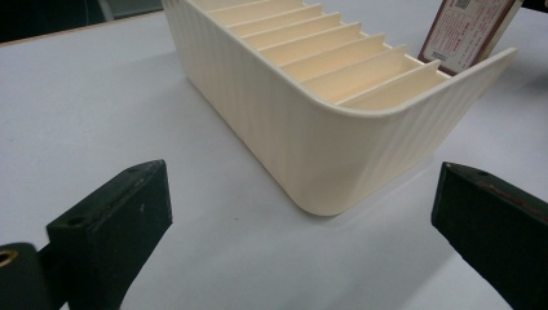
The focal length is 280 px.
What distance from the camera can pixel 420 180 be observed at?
0.25m

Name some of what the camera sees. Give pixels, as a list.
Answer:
- box (465,32)
